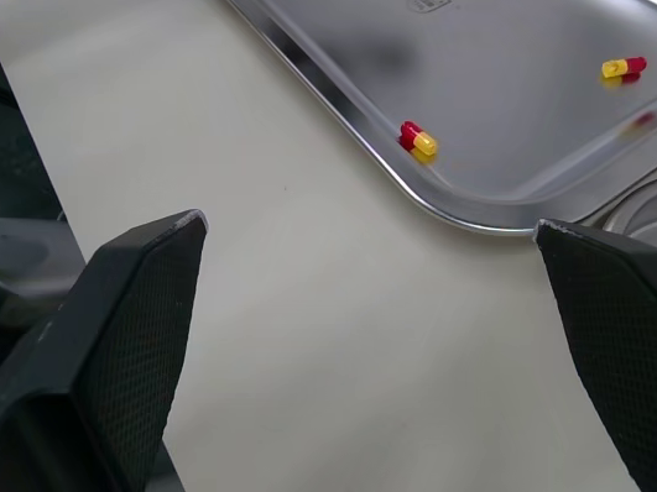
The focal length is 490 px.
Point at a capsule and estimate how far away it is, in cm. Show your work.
Position in the image: (614, 68)
Endpoints: (601, 70), (646, 63)
Apparent span = √((646 − 601)² + (70 − 63)²) = 46 px
Actual span ≈ 2.0 cm
Distance from the camera = focal length × actual span / apparent span = 490 × 2.0 / 46 = 21.3 cm
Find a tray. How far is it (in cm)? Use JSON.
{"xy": [468, 19], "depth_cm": 26.9}
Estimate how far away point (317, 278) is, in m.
0.192
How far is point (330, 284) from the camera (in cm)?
19.0
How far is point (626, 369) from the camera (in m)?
0.072
